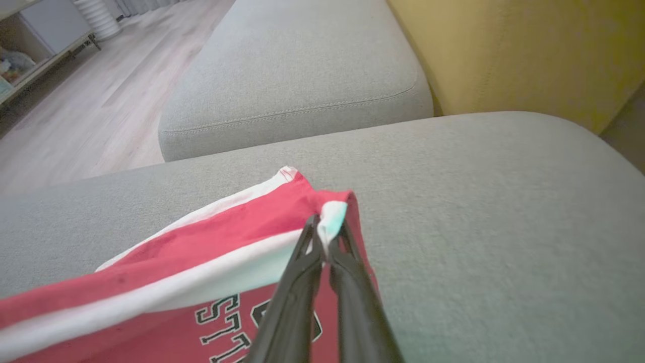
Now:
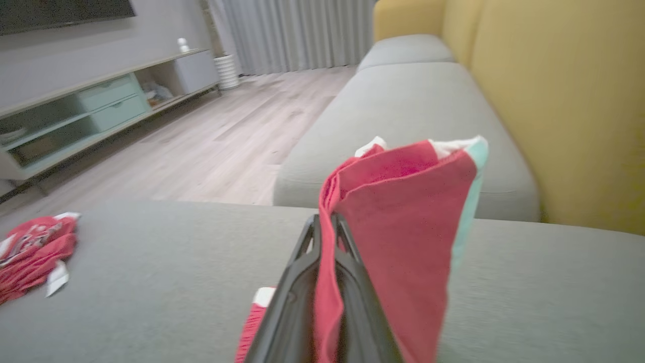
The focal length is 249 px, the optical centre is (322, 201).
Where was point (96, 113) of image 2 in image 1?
out of view
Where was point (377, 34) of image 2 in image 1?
out of view
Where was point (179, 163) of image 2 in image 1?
[67, 143]
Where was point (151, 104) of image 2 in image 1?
[10, 78]
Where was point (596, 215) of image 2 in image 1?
[481, 99]
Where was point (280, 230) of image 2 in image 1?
[148, 190]
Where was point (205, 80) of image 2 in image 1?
[72, 33]
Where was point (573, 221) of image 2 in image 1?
[463, 111]
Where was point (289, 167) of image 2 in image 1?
[167, 115]
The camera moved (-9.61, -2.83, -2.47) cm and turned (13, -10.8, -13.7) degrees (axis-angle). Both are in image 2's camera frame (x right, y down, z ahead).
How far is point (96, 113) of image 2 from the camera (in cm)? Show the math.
Same point in image 1: out of view, so can't triangulate
Estimated depth ≈ 168.2 cm
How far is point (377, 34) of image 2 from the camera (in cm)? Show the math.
Same point in image 1: out of view, so can't triangulate
Estimated depth ≈ 233.8 cm
